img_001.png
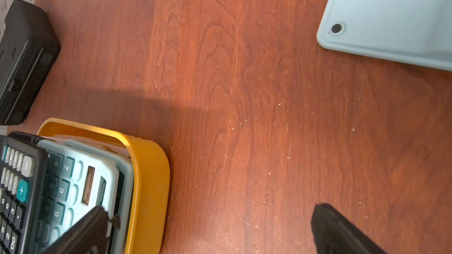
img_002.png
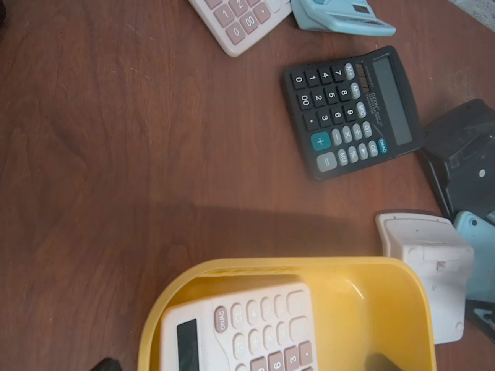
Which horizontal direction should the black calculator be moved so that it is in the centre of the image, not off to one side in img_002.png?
Left.
